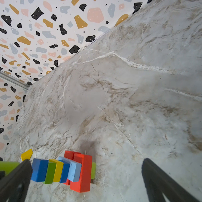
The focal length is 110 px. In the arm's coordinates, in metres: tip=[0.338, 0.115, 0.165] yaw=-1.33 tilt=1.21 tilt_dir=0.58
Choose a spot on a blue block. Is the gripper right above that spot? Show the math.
Blue block: pixel (39, 169)
Spot straight below the gripper: (145, 174)
Error right in the image ~ -0.126 m
Error up in the image ~ 0.007 m
Image right, in the arm's axes = (cos(yaw), sin(yaw)) = (cos(-1.33), sin(-1.33)) = (0.238, -0.971)
Image up, in the arm's axes = (-sin(yaw), cos(yaw)) = (0.971, 0.238)
Move = error right * image right + error up * image up = -0.126 * (0.238, -0.971) + 0.007 * (0.971, 0.238) = (-0.023, 0.124) m
Goal = tip + move = (0.338, 0.115) + (-0.023, 0.124) = (0.315, 0.239) m
Distance to move = sqrt((-0.023)**2 + 0.124**2) = 0.126 m
Lined up (within 0.02 m)? 0.126 >= 0.02, so no
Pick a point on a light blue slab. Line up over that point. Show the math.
Light blue slab: pixel (74, 169)
Spot straight below the gripper: (145, 174)
Error right in the image ~ -0.105 m
Error up in the image ~ 0.010 m
Image right, in the arm's axes = (cos(yaw), sin(yaw)) = (cos(-1.33), sin(-1.33)) = (0.238, -0.971)
Image up, in the arm's axes = (-sin(yaw), cos(yaw)) = (0.971, 0.238)
Move = error right * image right + error up * image up = -0.105 * (0.238, -0.971) + 0.010 * (0.971, 0.238) = (-0.015, 0.104) m
Goal = tip + move = (0.338, 0.115) + (-0.015, 0.104) = (0.323, 0.219) m
Distance to move = sqrt((-0.015)**2 + 0.104**2) = 0.105 m
Lined up before the move (within 0.02 m)? 0.105 >= 0.02, so no
